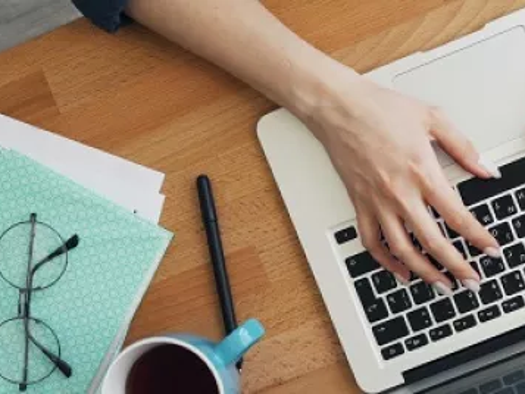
Query: If you measured straight from the black pen at 216,255 to the eyeglasses at 30,277 with a ruler, what would you get? (in metres) Format: JSON
Result: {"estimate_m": 0.136}
Query: Depth to the spot at pixel 471,303, please. (in metres) Format: JSON
Result: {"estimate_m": 0.937}
Query: The glasses lens at 16,347 is how far from the camera? (in metres) Format: JSON
Result: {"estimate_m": 0.937}
Query: Work out how far the glasses lens at 16,347 is from the spot at pixel 186,41. (in metres) Format: JSON
Result: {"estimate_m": 0.255}
